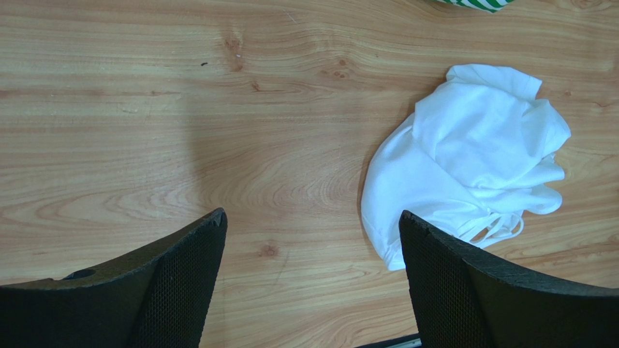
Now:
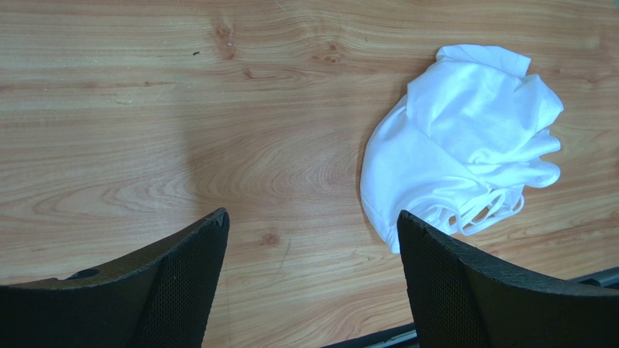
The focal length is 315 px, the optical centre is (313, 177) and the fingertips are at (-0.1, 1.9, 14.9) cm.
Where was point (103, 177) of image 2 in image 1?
[106, 184]
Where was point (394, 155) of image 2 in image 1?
[397, 175]
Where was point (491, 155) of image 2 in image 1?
[494, 181]
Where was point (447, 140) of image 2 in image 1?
[451, 163]
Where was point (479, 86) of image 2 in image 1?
[488, 110]
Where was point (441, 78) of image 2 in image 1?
[449, 99]
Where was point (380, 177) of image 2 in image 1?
[382, 195]
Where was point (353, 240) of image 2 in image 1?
[351, 255]
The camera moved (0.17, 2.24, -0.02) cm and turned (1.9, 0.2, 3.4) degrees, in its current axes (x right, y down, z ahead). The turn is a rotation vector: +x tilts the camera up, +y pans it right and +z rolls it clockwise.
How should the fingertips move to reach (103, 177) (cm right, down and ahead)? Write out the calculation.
Same point in image 1: (106, 184)
Lens distortion: small
With the camera's turn undone = (106, 184) rotated by (-1.9, -0.2, -3.4) degrees = (105, 207)
Disparity in y = 207 − 177 = 30 px
Pixels from centre = 207 − 177 = 30 px
Depth = (focal length × move down − pixels from centre × move ahead) ÷ disparity = (315 × 2.24 − 30 × (-0.02)) ÷ 30 = (705.6 − (-0.6)) ÷ 30 = 706.2 ÷ 30 = 23.5 cm
Right of the camera ≈ -15.8 cm
Down from the camera ≈ 0.0 cm
From the fingertips = (right, down, depth) − fingertips = (-15.8, 0.0, 23.5) − (-0.1, 1.9, 14.9) = (-15.7, -1.9, 8.6) cm
Would closing now pinch that exact spot? no
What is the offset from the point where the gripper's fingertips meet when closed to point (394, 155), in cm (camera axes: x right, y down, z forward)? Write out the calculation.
Same point in image 1: (397, 175)
Lens distortion: small
With the camera's turn undone = (397, 175) rotated by (-1.9, -0.2, -3.4) degrees = (396, 180)
Disparity in y = 180 − 155 = 25 px
Pixels from centre = 180 − 177 = 3 px
Depth = (focal length × move down − pixels from centre × move ahead) ÷ disparity = (315 × 2.24 − 3 × (-0.02)) ÷ 25 = (705.6 − (-0.06)) ÷ 25 = 705.66 ÷ 25 = 28.2 cm
Right of the camera = (x − centre x) × depth ÷ focal length = (394 − 313) × 28.2 ÷ 315 = 7.3 cm
Down from the camera = (y − centre y) × depth ÷ focal length = (155 − 177) × 28.2 ÷ 315 = -2.0 cm
From the fingertips = (right, down, depth) − fingertips = (7.3, -2.0, 28.2) − (-0.1, 1.9, 14.9) = (7.4, -3.9, 13.3) cm
Would closing now pinch that exact spot? no
